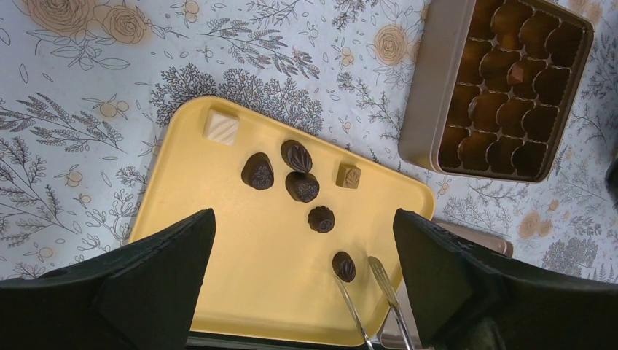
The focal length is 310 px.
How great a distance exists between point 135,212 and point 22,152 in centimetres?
9.0

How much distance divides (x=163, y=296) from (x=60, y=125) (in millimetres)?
220

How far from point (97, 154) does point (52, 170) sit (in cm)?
3.3

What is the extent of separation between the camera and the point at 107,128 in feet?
0.821

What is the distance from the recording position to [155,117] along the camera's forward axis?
26.0 centimetres

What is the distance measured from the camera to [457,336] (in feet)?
0.291

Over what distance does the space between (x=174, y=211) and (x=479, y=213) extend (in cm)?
38.9

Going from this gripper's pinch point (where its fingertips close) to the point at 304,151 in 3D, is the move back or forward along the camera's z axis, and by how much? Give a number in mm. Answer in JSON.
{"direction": "forward", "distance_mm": 152}

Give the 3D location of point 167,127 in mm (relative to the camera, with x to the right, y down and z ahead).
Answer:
(-117, -41, 255)

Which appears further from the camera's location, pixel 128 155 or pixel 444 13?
pixel 444 13

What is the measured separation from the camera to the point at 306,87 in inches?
11.81

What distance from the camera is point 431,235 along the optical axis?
108 millimetres

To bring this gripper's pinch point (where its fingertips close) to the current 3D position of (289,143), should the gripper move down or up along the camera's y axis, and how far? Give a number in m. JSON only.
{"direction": "up", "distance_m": 0.052}

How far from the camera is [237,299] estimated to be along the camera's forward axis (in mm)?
328

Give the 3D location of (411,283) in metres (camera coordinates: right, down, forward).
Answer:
(0.041, 0.042, 0.126)

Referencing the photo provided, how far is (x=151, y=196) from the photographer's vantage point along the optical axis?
26.9 centimetres

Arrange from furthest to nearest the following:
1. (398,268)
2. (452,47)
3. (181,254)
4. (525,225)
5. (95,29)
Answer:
(525,225)
(398,268)
(452,47)
(95,29)
(181,254)

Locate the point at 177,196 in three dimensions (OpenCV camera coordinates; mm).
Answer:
(-119, 16, 280)

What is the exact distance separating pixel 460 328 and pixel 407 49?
1.002 ft

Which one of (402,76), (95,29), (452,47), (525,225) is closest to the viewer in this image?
(95,29)

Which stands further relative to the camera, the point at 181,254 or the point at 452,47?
the point at 452,47

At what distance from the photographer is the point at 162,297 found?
0.309 feet

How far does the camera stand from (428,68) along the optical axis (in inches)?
12.52

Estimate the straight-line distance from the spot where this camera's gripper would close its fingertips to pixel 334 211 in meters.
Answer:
0.197

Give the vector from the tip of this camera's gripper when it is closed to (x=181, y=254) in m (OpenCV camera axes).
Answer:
(-0.042, 0.007, -0.042)

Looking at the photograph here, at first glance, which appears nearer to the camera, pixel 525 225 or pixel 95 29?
pixel 95 29

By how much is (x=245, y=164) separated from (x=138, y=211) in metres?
0.102
